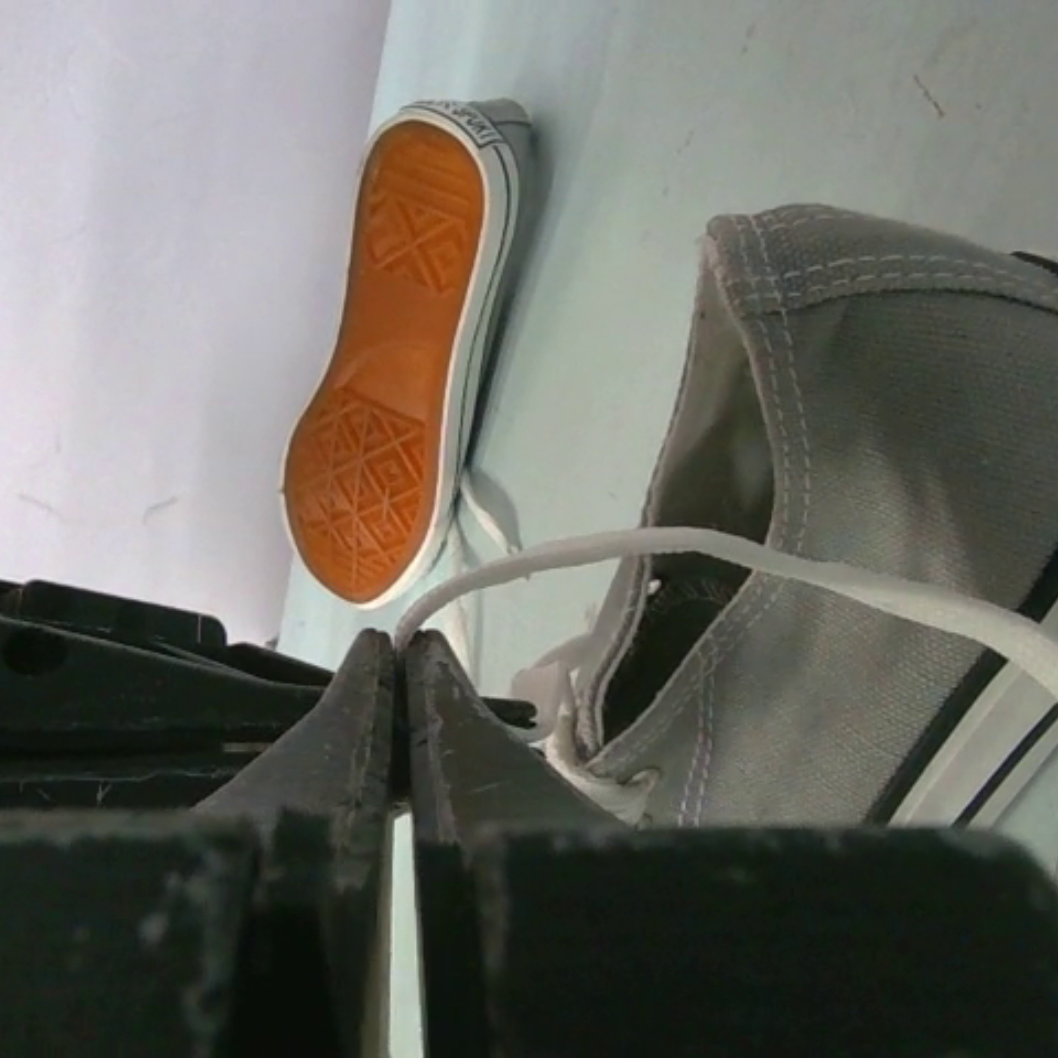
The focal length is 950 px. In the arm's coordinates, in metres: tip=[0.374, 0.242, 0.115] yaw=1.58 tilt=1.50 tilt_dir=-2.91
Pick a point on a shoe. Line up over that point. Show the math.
Shoe: at (944, 479)
Where the gripper would land: (772, 681)
Error right in the image: about 0.046 m
Error up in the image: about 0.017 m
Image right, in the arm's axes = (cos(yaw), sin(yaw)) = (cos(1.58), sin(1.58)) = (-0.009, 1.000)
Image up, in the arm's axes = (-sin(yaw), cos(yaw)) = (-1.000, -0.009)
Move = error right * image right + error up * image up = 0.046 * (-0.009, 1.000) + 0.017 * (-1.000, -0.009) = (-0.017, 0.046) m
Target = tip + move = (0.374, 0.242) + (-0.017, 0.046) = (0.357, 0.288) m
Length of the move = sqrt((-0.017)^2 + 0.046^2) = 0.049 m
Lined up to begin with (within 0.02 m)? 0.049 >= 0.02, so no
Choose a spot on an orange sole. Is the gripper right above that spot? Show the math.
Orange sole: at (366, 435)
Where the gripper would land: (772, 681)
Error right in the image: about -0.218 m
Error up in the image: about 0.177 m
Image right, in the arm's axes = (cos(yaw), sin(yaw)) = (cos(1.58), sin(1.58)) = (-0.009, 1.000)
Image up, in the arm's axes = (-sin(yaw), cos(yaw)) = (-1.000, -0.009)
Move = error right * image right + error up * image up = -0.218 * (-0.009, 1.000) + 0.177 * (-1.000, -0.009) = (-0.175, -0.220) m
Target = tip + move = (0.374, 0.242) + (-0.175, -0.220) = (0.199, 0.022) m
Length of the move = sqrt((-0.175)^2 + (-0.220)^2) = 0.281 m
Lined up (within 0.02 m)? 0.281 >= 0.02, so no
